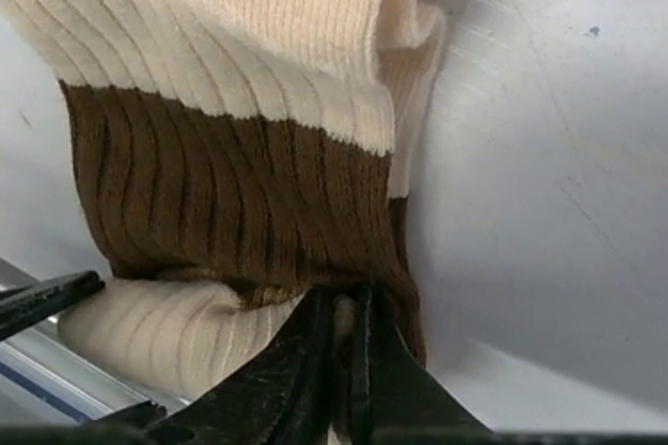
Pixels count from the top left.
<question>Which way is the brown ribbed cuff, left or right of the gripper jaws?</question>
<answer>left</answer>
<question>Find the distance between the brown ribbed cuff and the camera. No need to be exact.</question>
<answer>5 inches</answer>
